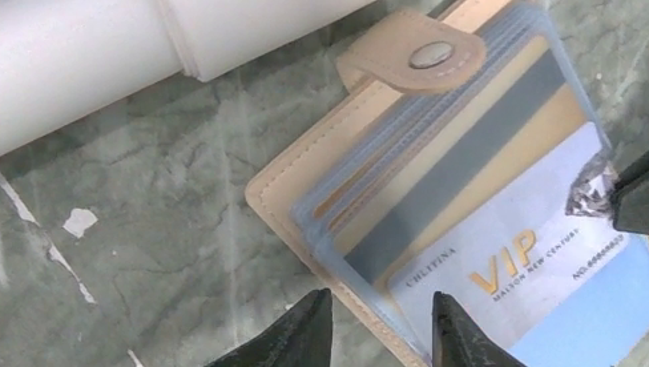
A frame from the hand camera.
Checking: how far is the whitish-blue VIP credit card located at (533, 271) from my camera right now?
About 18.1 centimeters.

which one is more distant point (73, 107) or point (64, 307)
Point (64, 307).

point (156, 105) vs point (640, 254), which is further away
Point (640, 254).

Work out how much farther point (621, 194) lies from the camera than point (190, 178) does.
About 2.5 centimeters.

From this vantage point, how far off is point (576, 172)?
About 18.0 centimeters.

